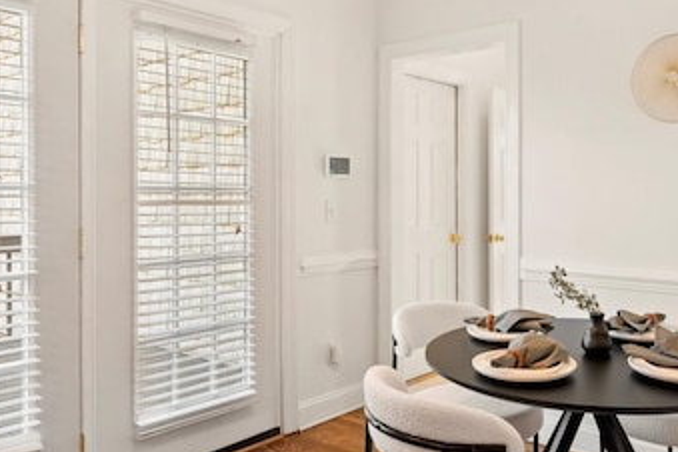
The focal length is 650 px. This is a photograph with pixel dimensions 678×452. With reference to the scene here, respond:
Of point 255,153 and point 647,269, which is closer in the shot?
point 647,269

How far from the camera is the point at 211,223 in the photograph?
3.21 metres

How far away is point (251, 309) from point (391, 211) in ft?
3.59

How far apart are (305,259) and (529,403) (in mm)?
2175

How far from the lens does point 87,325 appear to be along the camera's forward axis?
9.37 feet

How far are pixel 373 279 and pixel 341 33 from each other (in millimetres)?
1476

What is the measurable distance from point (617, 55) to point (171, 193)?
7.06 ft

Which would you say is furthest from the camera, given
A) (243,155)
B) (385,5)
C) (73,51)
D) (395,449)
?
(385,5)

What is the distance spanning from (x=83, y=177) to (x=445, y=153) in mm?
2575

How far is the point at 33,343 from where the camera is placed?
2717mm

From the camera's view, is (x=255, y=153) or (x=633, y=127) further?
(x=255, y=153)

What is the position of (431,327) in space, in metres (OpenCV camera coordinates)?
(0.39, 0.42, 2.67)

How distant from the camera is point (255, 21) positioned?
3.35 metres

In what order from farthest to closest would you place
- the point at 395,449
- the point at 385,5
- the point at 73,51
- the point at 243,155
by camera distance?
1. the point at 385,5
2. the point at 243,155
3. the point at 73,51
4. the point at 395,449

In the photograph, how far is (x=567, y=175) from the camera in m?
3.10

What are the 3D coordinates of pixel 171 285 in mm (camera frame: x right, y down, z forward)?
(-730, 266, 3102)

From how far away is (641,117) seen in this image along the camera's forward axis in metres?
2.81

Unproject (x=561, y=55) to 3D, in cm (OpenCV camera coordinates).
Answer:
(111, -86, 311)

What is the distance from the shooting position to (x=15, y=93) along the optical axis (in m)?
2.64

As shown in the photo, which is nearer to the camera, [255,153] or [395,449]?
[395,449]

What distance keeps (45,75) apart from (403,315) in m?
1.65

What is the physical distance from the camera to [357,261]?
3.93 meters

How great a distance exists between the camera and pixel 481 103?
4897 mm
